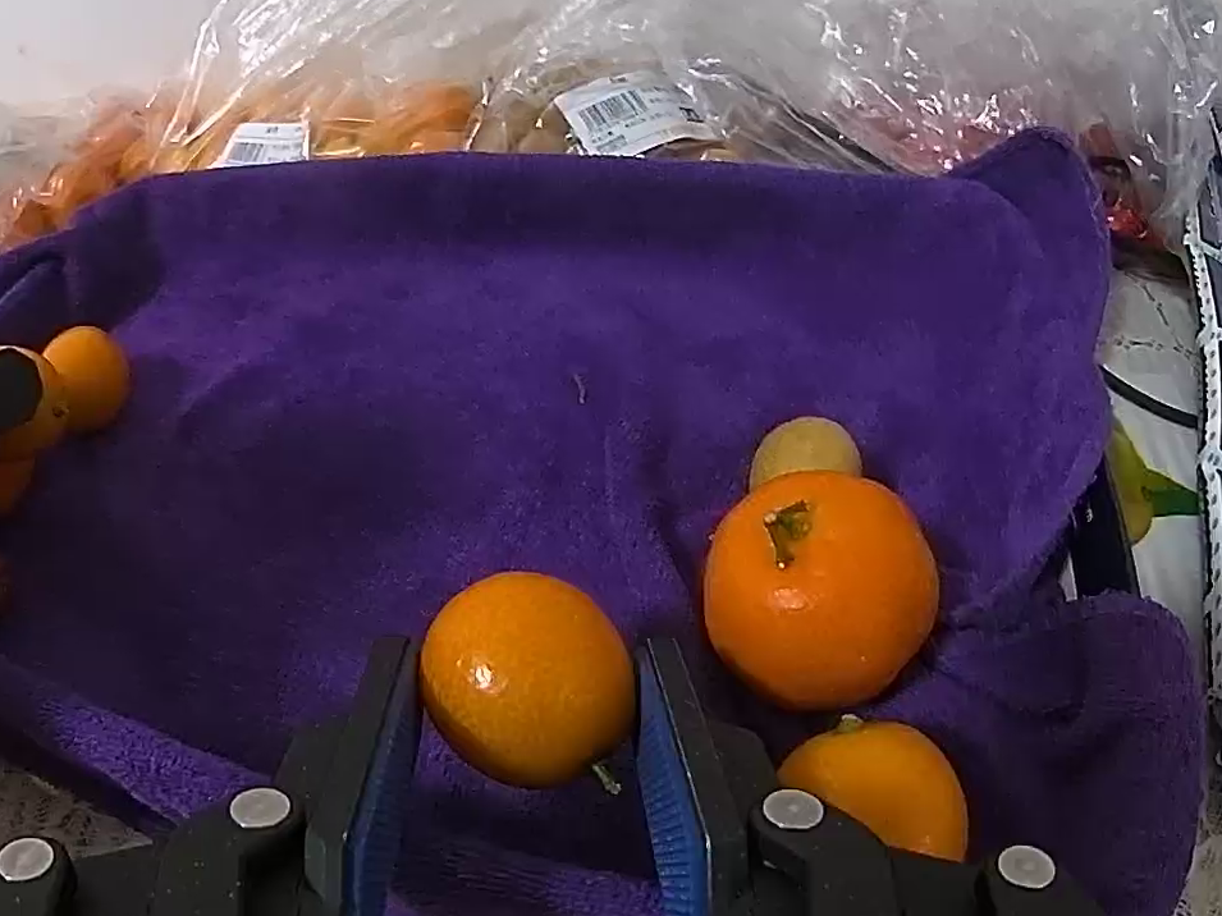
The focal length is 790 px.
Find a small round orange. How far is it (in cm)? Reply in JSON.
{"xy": [527, 678], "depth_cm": 10.3}
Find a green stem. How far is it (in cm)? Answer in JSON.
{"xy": [791, 526], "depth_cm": 12.2}
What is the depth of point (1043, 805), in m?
0.102
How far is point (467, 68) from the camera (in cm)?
30.6
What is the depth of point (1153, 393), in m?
0.180
